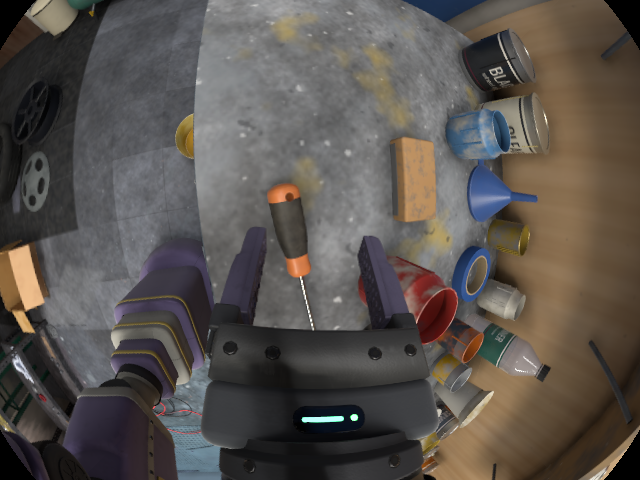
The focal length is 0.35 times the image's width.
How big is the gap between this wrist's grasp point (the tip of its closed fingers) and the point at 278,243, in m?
0.127

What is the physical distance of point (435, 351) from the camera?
0.411 meters

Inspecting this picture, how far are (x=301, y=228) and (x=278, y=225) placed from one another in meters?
0.024

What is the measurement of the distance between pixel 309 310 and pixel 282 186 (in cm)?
15.2

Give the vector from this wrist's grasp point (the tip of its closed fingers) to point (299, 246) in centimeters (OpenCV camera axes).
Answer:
(-1.8, 0.5, 10.0)

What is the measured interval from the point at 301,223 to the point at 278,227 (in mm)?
24

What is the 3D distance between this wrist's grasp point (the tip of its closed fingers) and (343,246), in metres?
0.151

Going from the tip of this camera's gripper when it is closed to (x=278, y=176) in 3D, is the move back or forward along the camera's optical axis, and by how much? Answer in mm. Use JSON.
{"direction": "forward", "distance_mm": 105}

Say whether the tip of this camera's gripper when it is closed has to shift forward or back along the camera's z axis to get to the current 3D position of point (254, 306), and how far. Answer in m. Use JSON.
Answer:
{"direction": "back", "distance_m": 0.036}

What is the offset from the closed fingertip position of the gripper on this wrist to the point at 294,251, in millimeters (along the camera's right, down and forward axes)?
(-23, 11, 100)

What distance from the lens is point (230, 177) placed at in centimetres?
21.8

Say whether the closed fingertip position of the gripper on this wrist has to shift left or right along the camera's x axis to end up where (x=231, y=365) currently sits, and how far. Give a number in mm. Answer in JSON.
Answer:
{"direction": "left", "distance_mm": 22}

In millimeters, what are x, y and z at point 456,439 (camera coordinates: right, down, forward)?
(524, 766, 499)

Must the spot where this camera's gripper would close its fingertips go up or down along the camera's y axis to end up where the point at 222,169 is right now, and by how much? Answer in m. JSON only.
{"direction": "up", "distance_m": 0.076}

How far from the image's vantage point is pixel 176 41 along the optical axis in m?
0.664

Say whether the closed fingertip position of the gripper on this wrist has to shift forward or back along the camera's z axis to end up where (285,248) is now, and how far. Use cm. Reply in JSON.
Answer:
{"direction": "forward", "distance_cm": 9.8}

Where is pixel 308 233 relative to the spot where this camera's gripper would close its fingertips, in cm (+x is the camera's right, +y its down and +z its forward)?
(-1.0, -0.9, 12.9)

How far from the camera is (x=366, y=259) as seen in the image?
11.9cm

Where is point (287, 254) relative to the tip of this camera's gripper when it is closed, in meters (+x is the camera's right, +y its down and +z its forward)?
(-0.031, 0.014, 0.102)

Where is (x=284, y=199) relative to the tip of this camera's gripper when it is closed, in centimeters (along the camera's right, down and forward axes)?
(-3.1, -4.0, 8.0)
